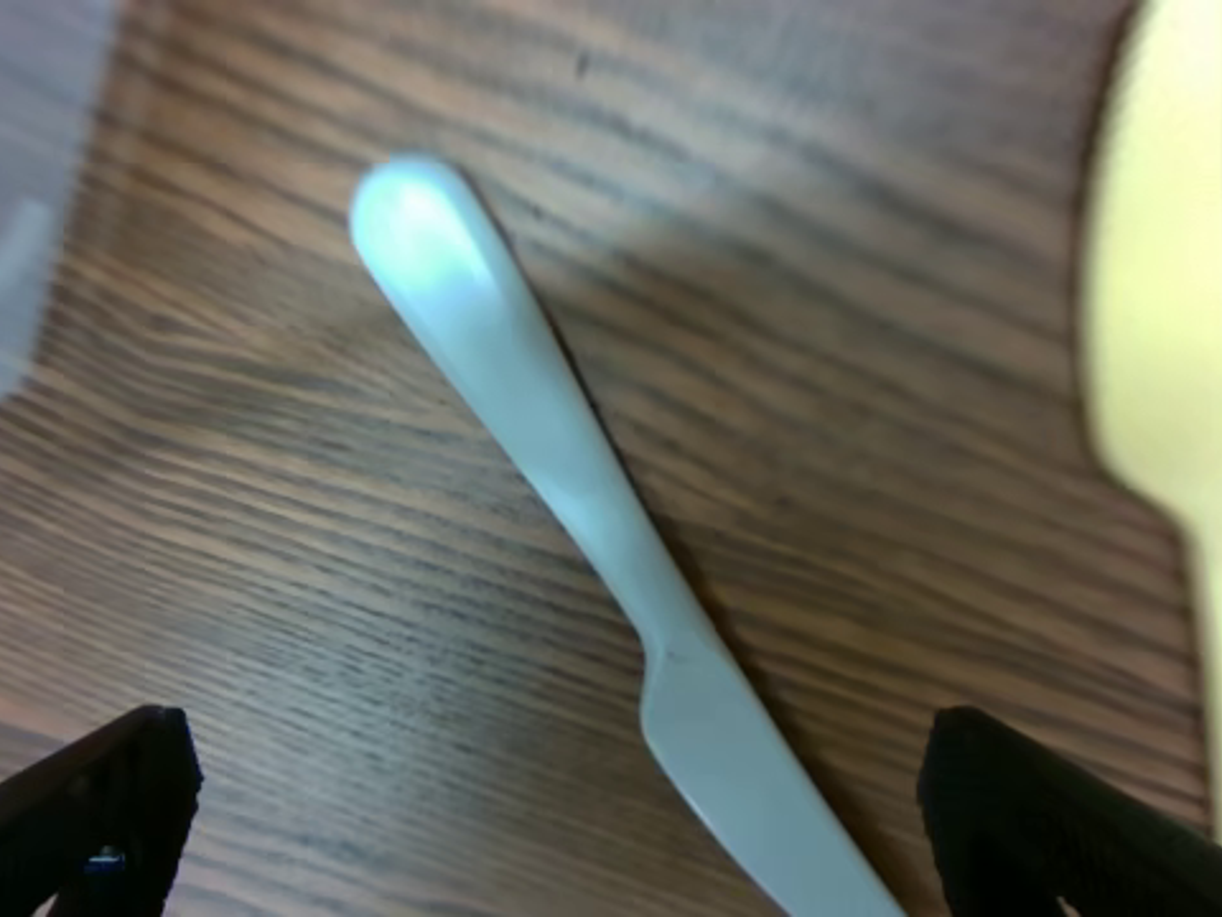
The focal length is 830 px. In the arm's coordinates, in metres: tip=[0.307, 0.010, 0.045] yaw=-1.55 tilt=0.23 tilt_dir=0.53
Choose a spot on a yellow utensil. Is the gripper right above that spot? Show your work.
Yellow utensil: pixel (1172, 319)
Going straight down, the gripper lands at: (581, 576)
Error right in the picture ≈ 0.089 m
Error up in the picture ≈ 0.048 m
Picture right, in the arm's axes = (cos(yaw), sin(yaw)) = (cos(-1.55), sin(-1.55)) = (0.021, -1.000)
Picture up, in the arm's axes = (-sin(yaw), cos(yaw)) = (1.000, 0.021)
Move = error right · picture right + error up · picture up = 0.089 · (0.021, -1.000) + 0.048 · (1.000, 0.021) = (0.050, -0.088) m
Target = tip + move = (0.307, 0.010) + (0.050, -0.088) = (0.357, -0.078) m
Length of the move = √(0.050² + (-0.088)²) = 0.101 m
Lined up (within 0.02 m)? 0.101 ≥ 0.02, so no
